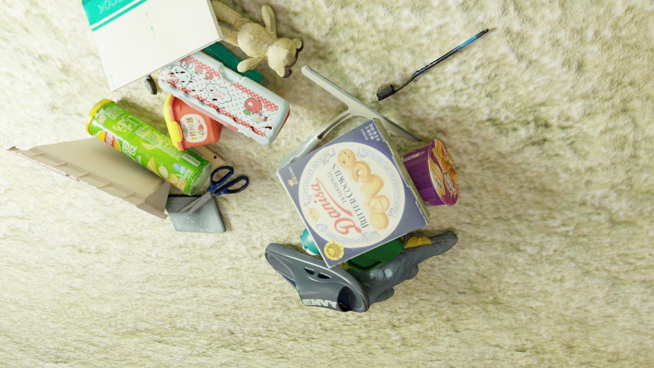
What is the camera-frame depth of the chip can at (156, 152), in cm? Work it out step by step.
Opposite edges: (91, 110), (207, 182)
Actual size across the view ≈ 24.1 cm
Apparent size = √((207 − 91)² + (182 − 110)²) = 137 px
Focal length ≈ 470 px
Distance = focal length × actual size / apparent size = 470 × 24.1 / 137 = 82.7 cm
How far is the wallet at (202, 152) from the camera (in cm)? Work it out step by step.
Opposite edges: (169, 130), (220, 166)
Actual size across the view ≈ 11.7 cm
Apparent size = √((220 − 169)² + (166 − 130)²) = 62 px
Distance = focal length × actual size / apparent size = 470 × 11.7 / 62 = 88.7 cm
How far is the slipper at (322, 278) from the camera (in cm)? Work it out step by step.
Opposite edges: (267, 260), (369, 300)
Actual size across the view ≈ 21.7 cm
Apparent size = √((369 − 267)² + (300 − 260)²) = 110 px
Distance = focal length × actual size / apparent size = 470 × 21.7 / 110 = 92.7 cm
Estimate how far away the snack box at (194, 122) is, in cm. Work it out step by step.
Opposite edges: (163, 107), (218, 140)
Actual size across the view ≈ 10.9 cm
Apparent size = √((218 − 163)² + (140 − 107)²) = 64 px
Distance = focal length × actual size / apparent size = 470 × 10.9 / 64 = 80.0 cm
